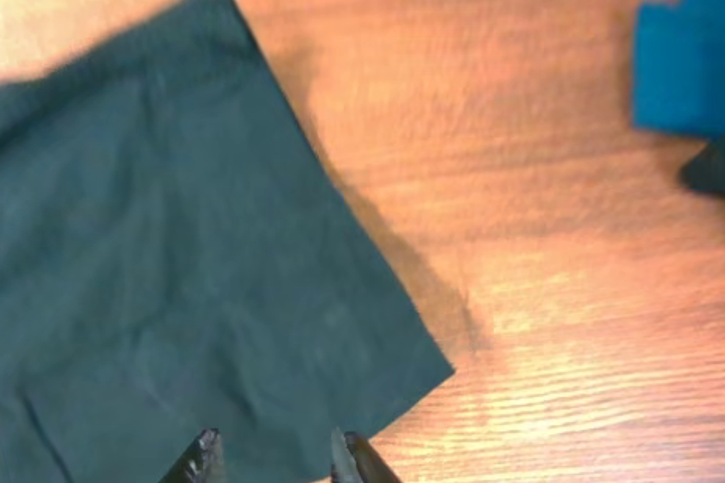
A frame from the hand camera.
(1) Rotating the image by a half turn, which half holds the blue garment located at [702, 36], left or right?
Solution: left
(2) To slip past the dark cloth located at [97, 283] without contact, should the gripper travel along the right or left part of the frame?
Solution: right
